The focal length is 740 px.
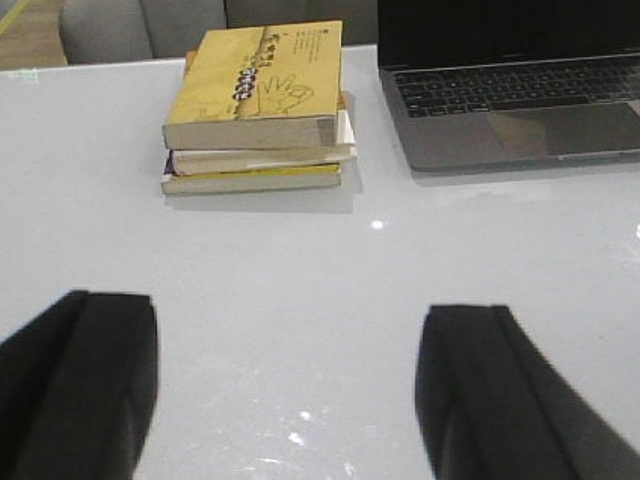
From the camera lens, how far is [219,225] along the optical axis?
1.953ft

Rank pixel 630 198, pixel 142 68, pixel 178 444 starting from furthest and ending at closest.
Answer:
1. pixel 142 68
2. pixel 630 198
3. pixel 178 444

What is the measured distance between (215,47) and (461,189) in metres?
0.294

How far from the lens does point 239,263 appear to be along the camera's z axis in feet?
1.818

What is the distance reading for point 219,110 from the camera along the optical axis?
0.618 m

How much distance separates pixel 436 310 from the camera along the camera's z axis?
0.367ft

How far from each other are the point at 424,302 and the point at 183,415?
0.177 metres

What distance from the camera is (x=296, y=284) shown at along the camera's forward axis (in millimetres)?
533

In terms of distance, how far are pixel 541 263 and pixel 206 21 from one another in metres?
0.749

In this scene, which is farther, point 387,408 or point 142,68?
point 142,68

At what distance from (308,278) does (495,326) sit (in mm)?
433

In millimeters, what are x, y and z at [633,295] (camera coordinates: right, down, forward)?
(210, 36, 513)

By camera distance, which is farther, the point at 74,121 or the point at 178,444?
the point at 74,121

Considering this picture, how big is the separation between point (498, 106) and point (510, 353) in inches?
25.65

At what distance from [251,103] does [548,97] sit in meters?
0.302

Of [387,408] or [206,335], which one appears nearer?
[387,408]

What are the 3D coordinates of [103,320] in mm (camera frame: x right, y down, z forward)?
(-30, 11, 104)

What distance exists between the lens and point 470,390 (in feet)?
0.303

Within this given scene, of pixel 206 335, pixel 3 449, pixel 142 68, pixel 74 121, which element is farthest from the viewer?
pixel 142 68

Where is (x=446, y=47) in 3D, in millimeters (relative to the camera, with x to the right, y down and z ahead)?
(136, -208, 792)

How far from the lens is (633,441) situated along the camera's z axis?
0.421 metres

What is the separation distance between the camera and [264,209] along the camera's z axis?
2.002 ft

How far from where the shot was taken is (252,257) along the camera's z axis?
56.0 centimetres
